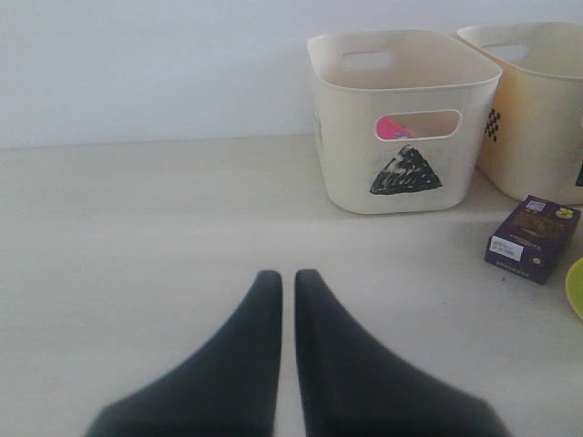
Is the separation between the point at (538, 115) and the camera under 0.6 m? Yes or no?
yes
Looking at this photo, is the point at (211, 56) or the point at (104, 299) farther from where the picture was taken?
the point at (211, 56)
how far behind the point at (264, 375), depth-wise, is the point at (433, 213)? Measure in metres.
0.412 m
Is the distance from the camera to the point at (360, 359) greater than the distance to the point at (242, 226)? Yes or no?
no
Estimate how far the point at (104, 299) lies from the point at (360, 359) in the physical scene. Measure in metres.
0.370 m
